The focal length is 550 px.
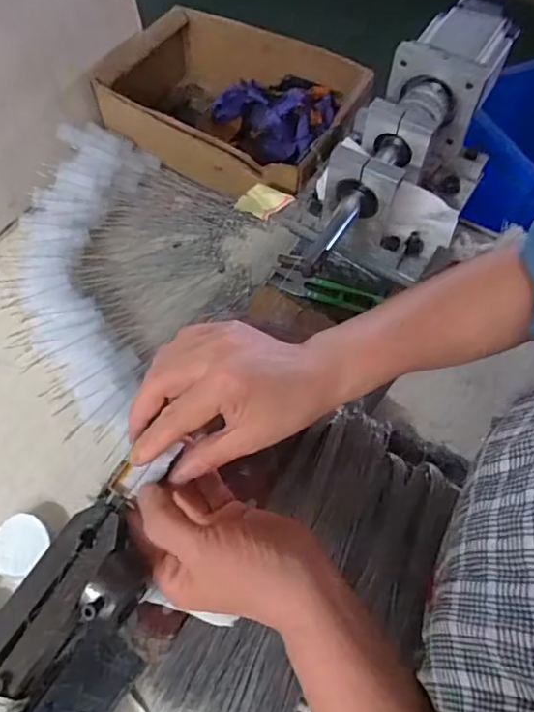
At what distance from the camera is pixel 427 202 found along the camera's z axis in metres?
0.522

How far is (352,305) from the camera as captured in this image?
0.534 metres

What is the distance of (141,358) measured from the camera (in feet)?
1.701

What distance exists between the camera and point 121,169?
0.618 metres

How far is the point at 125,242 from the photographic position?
592mm

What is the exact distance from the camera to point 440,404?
0.535 meters

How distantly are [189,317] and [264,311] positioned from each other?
87 millimetres

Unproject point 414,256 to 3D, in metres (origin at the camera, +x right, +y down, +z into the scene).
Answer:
(0.138, -0.094, 0.520)

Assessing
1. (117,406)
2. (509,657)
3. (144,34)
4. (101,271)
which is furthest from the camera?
(144,34)

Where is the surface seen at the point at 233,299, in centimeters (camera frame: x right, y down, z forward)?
(-3.6, -6.1, 58.1)

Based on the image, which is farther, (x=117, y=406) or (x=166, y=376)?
(x=117, y=406)

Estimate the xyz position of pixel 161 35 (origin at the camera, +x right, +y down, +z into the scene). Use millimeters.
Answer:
(-133, -404, 662)

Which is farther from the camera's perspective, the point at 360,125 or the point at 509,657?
the point at 360,125

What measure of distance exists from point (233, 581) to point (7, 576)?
0.764 feet

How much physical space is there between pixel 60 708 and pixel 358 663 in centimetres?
21.9

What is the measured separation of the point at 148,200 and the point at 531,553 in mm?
507

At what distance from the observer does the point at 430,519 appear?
45.8 cm

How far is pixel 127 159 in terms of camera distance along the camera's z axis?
63.1 cm

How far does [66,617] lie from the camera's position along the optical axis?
30.5 cm

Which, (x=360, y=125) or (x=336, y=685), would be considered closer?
(x=336, y=685)

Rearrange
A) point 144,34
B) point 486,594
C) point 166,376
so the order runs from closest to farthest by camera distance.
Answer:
point 486,594 < point 166,376 < point 144,34

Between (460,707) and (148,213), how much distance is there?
1.706 feet

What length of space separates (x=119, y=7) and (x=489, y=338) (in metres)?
0.548
